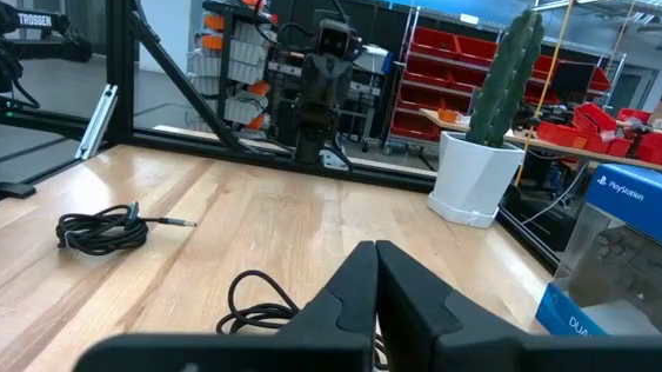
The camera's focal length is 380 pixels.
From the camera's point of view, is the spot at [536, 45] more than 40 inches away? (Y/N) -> N.
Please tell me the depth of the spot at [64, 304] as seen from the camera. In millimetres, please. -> 315 millimetres.
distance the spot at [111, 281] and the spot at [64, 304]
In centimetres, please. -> 4.2 centimetres.
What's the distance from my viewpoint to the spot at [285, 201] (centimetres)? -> 60.2 centimetres.
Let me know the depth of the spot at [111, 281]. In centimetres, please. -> 35.1 centimetres.
